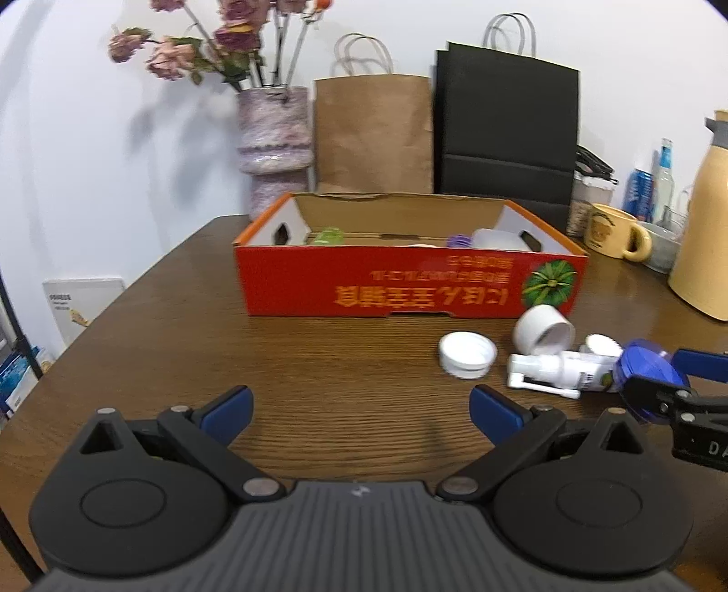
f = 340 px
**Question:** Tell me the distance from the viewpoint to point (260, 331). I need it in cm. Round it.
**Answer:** 29 centimeters.

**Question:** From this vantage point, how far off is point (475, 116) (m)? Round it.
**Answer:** 0.47 meters.

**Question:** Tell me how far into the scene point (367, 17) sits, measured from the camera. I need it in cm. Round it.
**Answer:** 47 centimeters.

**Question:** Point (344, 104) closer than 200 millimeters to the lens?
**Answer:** Nope.

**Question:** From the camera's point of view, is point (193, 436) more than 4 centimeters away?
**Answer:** Yep.

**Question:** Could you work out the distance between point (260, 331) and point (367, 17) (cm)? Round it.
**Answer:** 59 centimeters.

